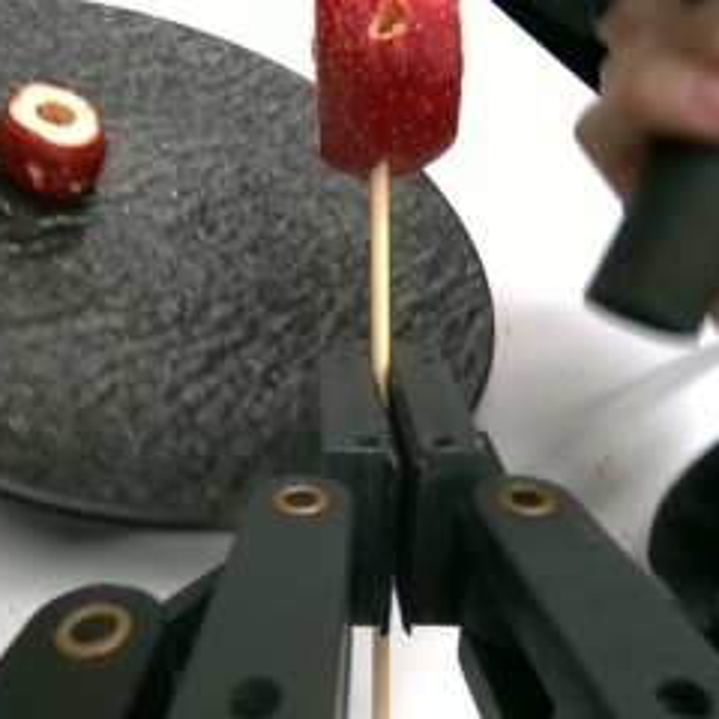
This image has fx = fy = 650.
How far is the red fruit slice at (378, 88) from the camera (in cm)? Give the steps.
True span ≈ 2.0 cm
Endpoints: (319, 88), (459, 88)
Apparent span = 459 − 319 = 140 px
Distance from the camera = focal length × true span ÷ apparent span = 650 × 2.0 ÷ 140 = 9.3 cm
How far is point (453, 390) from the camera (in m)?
0.09
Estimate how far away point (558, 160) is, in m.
0.37
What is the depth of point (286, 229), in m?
0.22
